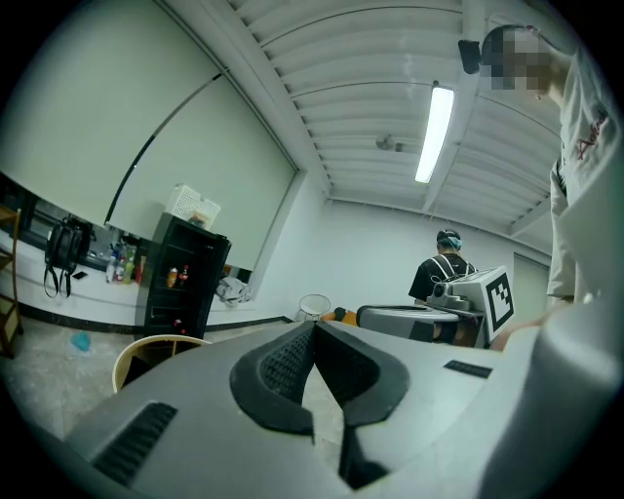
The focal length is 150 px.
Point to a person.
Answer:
(444, 273)

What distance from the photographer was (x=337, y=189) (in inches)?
123.31

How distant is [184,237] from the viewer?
0.777 m

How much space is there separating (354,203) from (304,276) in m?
1.886

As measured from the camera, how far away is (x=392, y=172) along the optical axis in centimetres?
213.7

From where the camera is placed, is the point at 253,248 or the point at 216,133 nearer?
the point at 216,133

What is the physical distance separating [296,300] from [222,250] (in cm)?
214.3

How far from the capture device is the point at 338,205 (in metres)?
3.172

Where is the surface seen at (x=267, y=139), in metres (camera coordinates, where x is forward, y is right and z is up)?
(1.699, -0.637, 1.470)

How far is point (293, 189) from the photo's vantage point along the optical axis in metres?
2.322

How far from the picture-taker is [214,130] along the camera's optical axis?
1081mm

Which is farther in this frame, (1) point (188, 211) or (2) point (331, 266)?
(2) point (331, 266)

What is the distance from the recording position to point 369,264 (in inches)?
103.12

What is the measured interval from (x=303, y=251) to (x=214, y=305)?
71.02 inches

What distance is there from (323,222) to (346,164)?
1.274m

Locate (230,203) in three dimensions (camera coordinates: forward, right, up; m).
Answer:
(1.529, -0.965, 0.510)

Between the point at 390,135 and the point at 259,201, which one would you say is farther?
the point at 259,201

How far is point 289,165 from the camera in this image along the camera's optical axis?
7.307 ft
